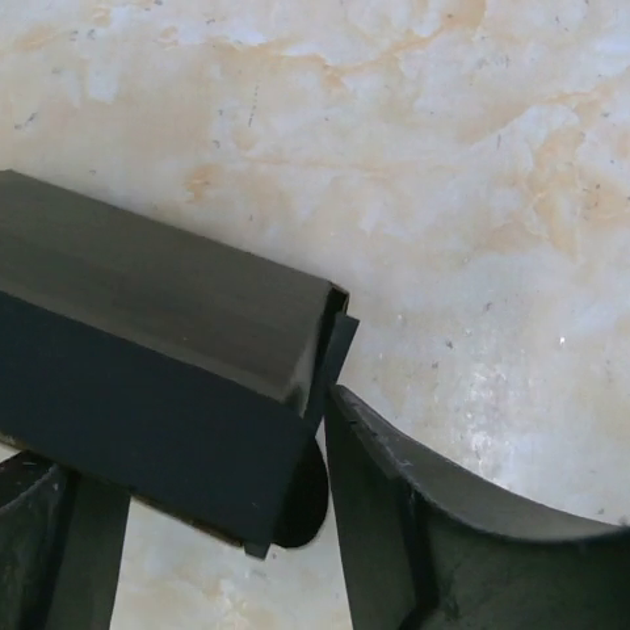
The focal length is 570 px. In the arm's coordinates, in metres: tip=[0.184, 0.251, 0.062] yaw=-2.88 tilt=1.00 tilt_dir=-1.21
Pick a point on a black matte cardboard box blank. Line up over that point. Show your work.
Black matte cardboard box blank: at (71, 324)
Spot straight below the gripper: (232, 397)
Error right in the image ~ -0.019 m
Error up in the image ~ 0.013 m
Image right, in the arm's axes = (cos(yaw), sin(yaw)) = (cos(-2.88), sin(-2.88)) = (-0.966, -0.259)
Image up, in the arm's axes = (-sin(yaw), cos(yaw)) = (0.259, -0.966)
Move = error right * image right + error up * image up = -0.019 * (-0.966, -0.259) + 0.013 * (0.259, -0.966) = (0.022, -0.008) m
New position = tip + move = (0.184, 0.251) + (0.022, -0.008) = (0.206, 0.243) m
Distance to move = sqrt(0.022**2 + (-0.008)**2) = 0.023 m
Lined up before the move (within 0.02 m)? 0.023 >= 0.02, so no
